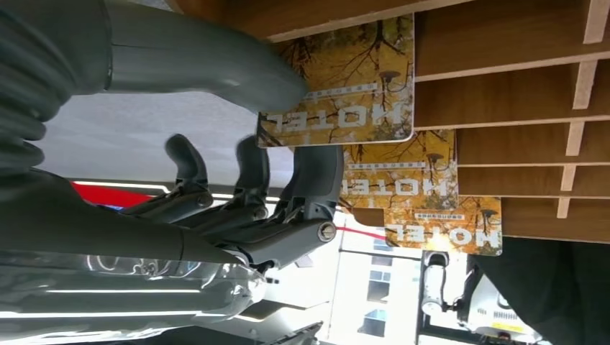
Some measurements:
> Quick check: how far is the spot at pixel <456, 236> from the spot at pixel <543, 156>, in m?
0.078 meters
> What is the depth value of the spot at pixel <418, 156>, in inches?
6.2 inches
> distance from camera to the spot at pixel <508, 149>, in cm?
15.0 centimeters
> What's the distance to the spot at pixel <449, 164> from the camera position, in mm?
154 millimeters
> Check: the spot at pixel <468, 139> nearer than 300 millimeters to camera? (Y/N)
Y
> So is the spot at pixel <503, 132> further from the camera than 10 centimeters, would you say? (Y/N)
Y
